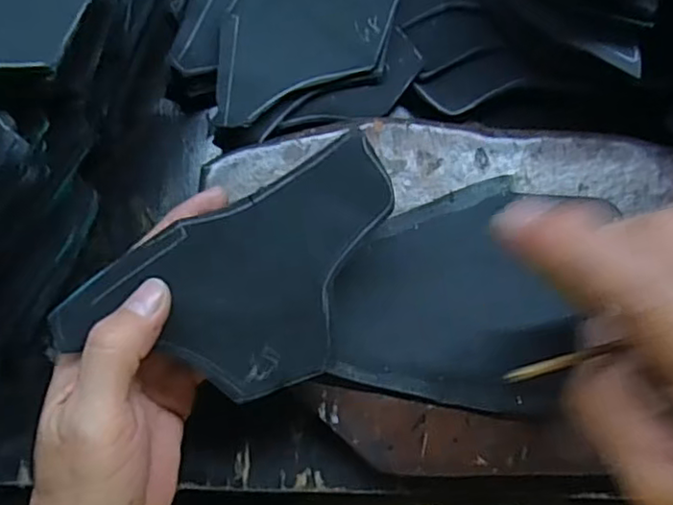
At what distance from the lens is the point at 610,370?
0.664ft

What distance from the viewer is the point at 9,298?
0.954 feet

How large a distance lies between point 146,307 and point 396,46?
198 millimetres

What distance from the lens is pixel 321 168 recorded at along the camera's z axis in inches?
10.55

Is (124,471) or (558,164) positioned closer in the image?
(124,471)

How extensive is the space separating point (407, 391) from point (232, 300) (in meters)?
0.10

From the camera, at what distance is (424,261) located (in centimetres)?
32.0

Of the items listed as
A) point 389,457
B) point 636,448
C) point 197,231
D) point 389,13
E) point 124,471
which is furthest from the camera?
point 389,13

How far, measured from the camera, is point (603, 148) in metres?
0.35

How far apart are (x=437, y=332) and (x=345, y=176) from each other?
0.10 meters

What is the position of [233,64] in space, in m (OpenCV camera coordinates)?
(-0.052, -0.095, 0.321)

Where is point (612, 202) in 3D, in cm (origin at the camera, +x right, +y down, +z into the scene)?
(14.4, -2.6, 34.2)

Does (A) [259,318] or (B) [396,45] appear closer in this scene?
(A) [259,318]

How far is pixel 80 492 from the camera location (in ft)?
0.71

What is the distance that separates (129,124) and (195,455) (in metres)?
0.17

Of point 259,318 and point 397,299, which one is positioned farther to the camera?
point 397,299

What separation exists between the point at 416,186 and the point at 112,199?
0.519ft

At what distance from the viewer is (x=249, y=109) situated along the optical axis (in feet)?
1.05

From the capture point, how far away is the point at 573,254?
18.3 cm

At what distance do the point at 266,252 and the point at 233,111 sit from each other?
0.297 feet

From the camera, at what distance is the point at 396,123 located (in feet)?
1.10

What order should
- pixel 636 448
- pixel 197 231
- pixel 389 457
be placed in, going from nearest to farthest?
pixel 636 448, pixel 197 231, pixel 389 457

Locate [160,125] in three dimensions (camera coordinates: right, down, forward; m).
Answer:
(-0.094, -0.068, 0.336)
